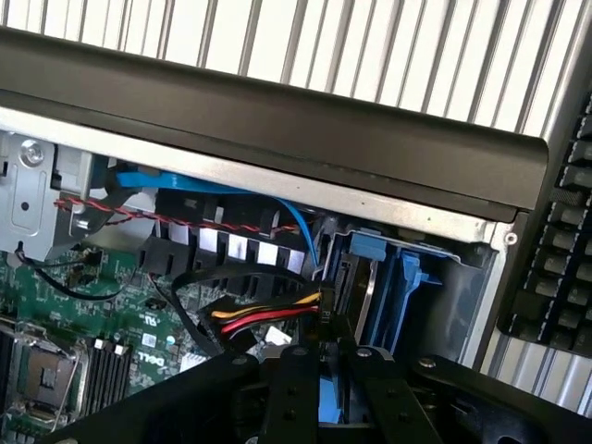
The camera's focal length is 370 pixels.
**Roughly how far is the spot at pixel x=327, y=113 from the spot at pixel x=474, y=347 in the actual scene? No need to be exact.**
5 inches

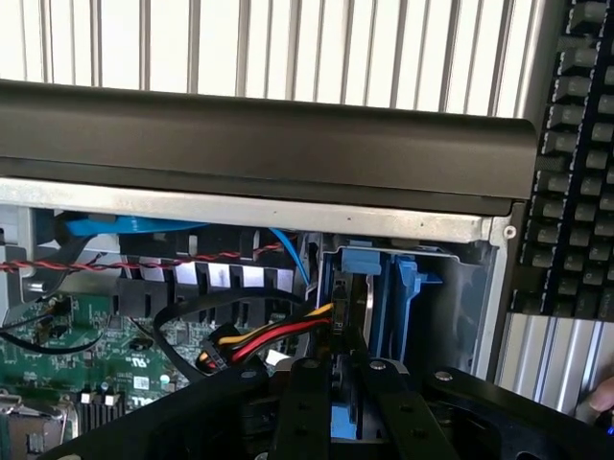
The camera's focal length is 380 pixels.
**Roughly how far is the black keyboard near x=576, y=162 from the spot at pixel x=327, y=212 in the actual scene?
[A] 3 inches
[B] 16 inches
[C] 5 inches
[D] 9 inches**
D

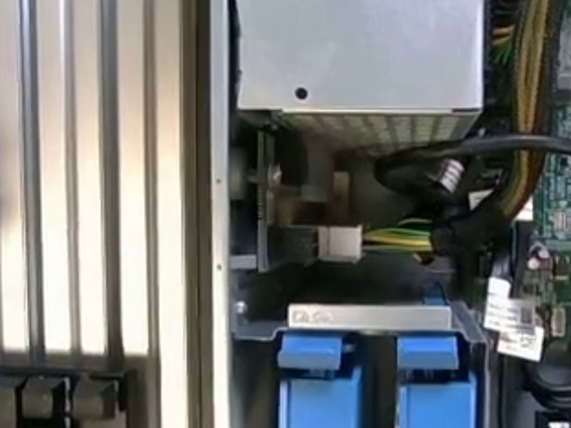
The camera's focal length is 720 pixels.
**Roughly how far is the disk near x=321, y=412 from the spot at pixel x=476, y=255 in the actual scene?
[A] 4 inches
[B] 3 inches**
A

